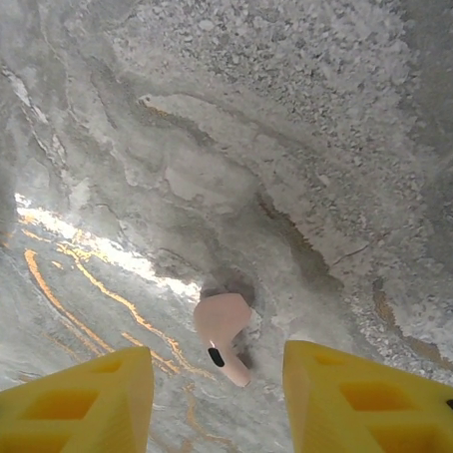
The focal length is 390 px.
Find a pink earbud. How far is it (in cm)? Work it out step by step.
Location: (222, 315)
Endpoints: (222, 293), (222, 370)
Apparent size = 370 - 293 = 77 px
Physical size ≈ 2.2 cm
Distance = focal length · physical size / apparent size = 390 · 2.2 / 77 = 11.1 cm
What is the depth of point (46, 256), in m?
0.120
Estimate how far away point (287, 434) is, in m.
0.129
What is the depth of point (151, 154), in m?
0.105
